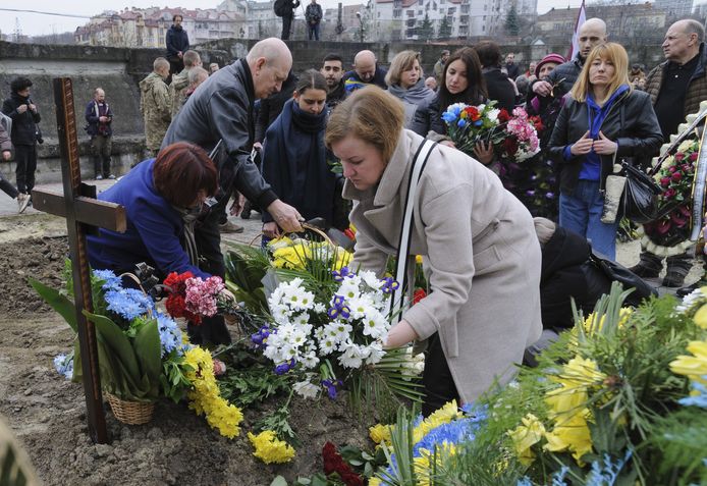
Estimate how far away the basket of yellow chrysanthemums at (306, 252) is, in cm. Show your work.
Opposite edges: (269, 250), (352, 256)
Real span ≈ 37.3 cm
Apparent span = √((352 − 269)² + (256 − 250)²) = 83 px
Focal length ≈ 620 px
Depth = focal length × real span / apparent span = 620 × 37.3 / 83 = 278.6 cm
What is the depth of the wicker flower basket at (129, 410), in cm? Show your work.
Opposite edges: (104, 395), (154, 406)
Real span ≈ 19.6 cm
Apparent span = √((154 − 104)² + (406 − 395)²) = 51 px
Depth = focal length × real span / apparent span = 620 × 19.6 / 51 = 238.3 cm
